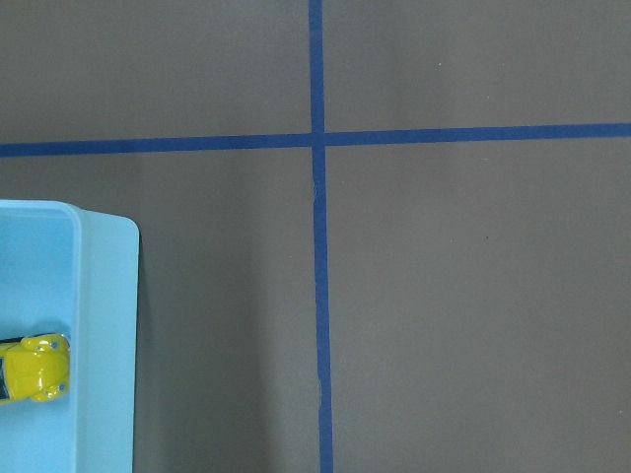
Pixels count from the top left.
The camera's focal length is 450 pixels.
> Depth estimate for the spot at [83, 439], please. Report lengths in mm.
264 mm.
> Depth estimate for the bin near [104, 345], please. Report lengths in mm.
291 mm.
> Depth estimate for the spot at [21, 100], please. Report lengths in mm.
354 mm.
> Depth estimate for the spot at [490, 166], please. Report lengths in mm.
350 mm.
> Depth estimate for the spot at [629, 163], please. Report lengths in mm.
347 mm.
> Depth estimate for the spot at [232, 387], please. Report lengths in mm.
358 mm.
